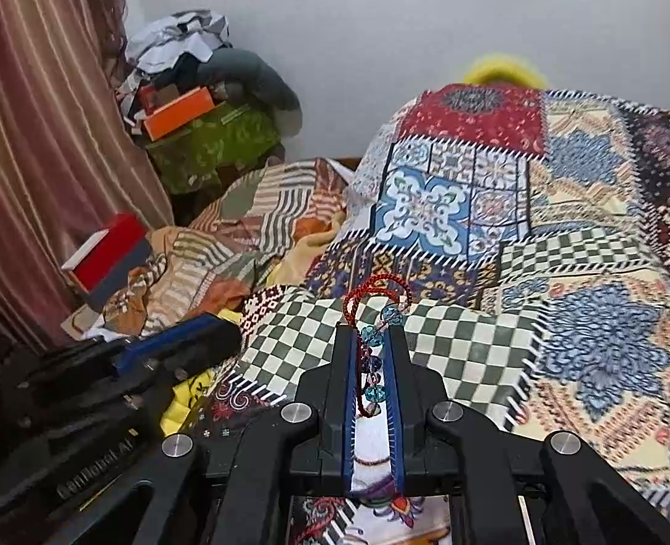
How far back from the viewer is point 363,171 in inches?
23.14

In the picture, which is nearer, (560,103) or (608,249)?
(608,249)

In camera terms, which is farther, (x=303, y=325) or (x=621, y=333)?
(x=303, y=325)

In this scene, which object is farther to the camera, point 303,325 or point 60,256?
point 60,256

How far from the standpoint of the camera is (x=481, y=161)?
1.681ft

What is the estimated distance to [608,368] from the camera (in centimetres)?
21.1

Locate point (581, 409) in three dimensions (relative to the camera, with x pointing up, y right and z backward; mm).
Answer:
(-94, 159, -201)

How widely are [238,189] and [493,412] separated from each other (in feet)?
3.277

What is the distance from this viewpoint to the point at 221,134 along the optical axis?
138.4 centimetres

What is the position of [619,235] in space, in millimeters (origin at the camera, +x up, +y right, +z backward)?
(38, 331, -352)

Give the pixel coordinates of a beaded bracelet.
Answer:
[372,341]

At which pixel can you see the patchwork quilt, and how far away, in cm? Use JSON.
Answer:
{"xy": [609, 306], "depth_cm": 24.3}

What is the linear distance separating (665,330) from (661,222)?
228 millimetres

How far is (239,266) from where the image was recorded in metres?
0.798

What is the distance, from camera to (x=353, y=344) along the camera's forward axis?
0.364 feet

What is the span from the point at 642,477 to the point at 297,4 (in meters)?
1.609

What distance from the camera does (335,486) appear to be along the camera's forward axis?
0.227 feet

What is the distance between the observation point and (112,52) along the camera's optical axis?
1442 mm

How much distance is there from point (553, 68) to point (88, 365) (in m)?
1.381
